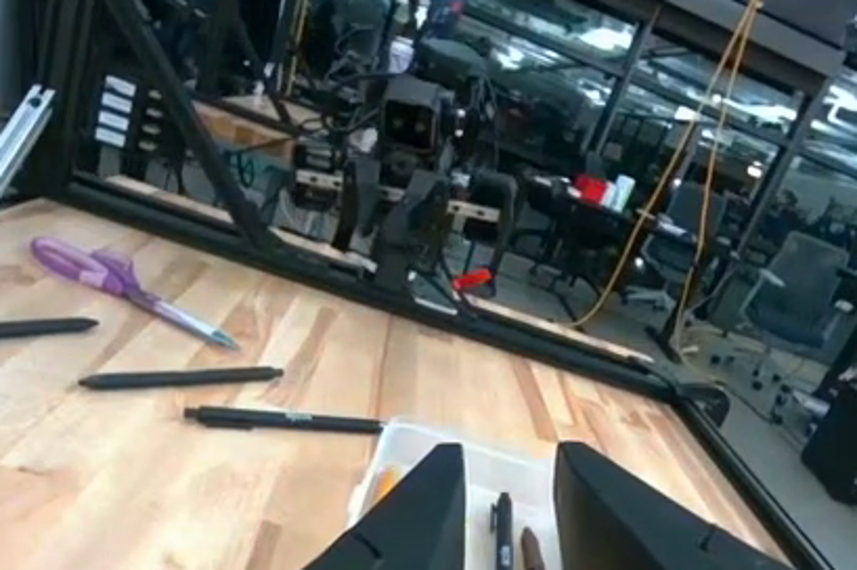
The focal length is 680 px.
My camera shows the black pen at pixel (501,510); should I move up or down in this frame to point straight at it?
Down

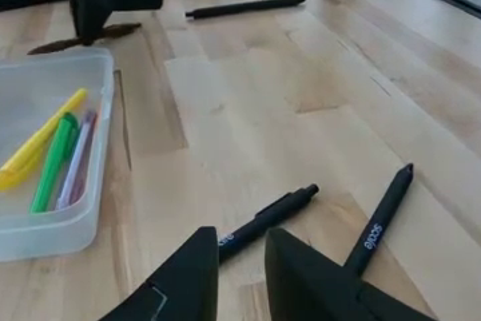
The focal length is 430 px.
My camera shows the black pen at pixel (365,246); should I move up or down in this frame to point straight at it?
Down

